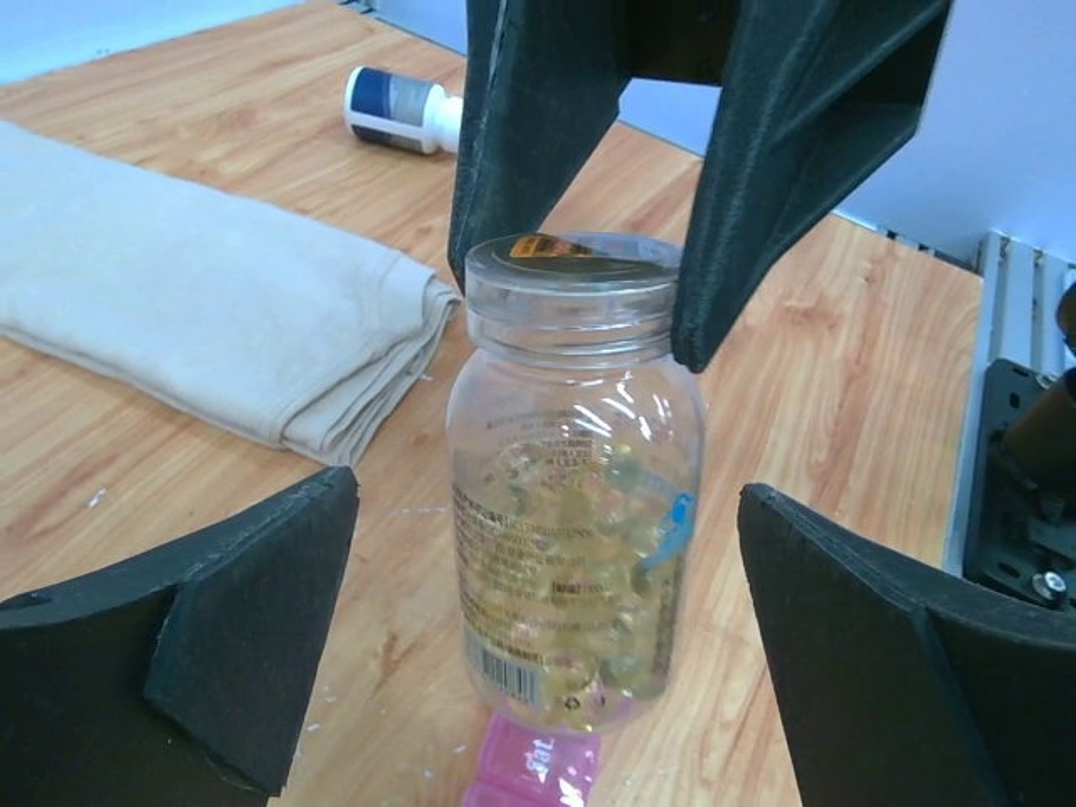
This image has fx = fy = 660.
Width across the pill bottle @ (577, 421), please.
A) 9 inches
B) 5 inches
C) 3 inches
D) 2 inches

D)

The pill bottle @ (577, 421) — depth?
A) 16 inches
B) 8 inches
C) 4 inches
D) 31 inches

C)

